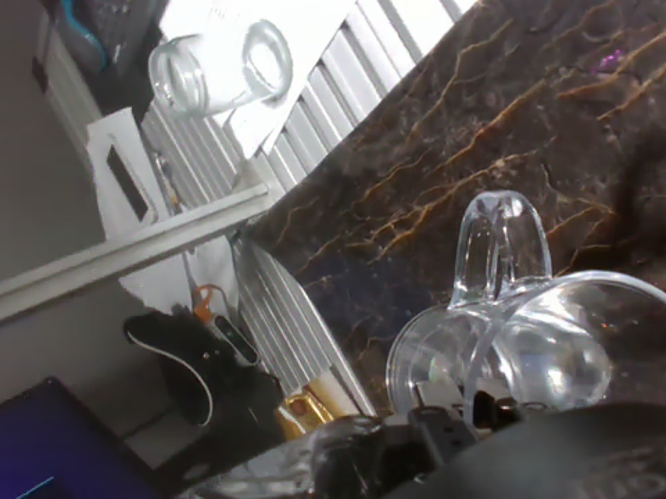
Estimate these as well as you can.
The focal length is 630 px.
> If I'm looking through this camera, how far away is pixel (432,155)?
44.3 centimeters.
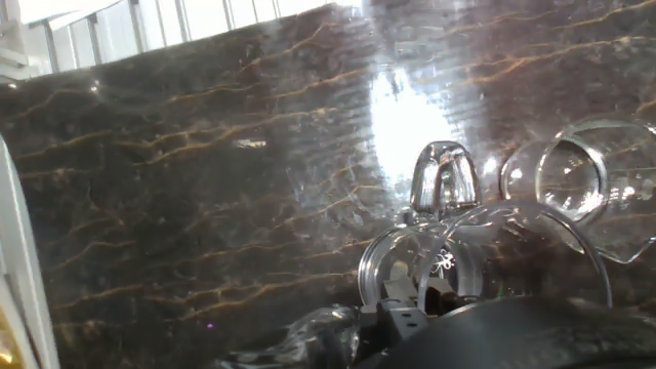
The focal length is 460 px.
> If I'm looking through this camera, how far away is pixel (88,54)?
46.0 centimeters.
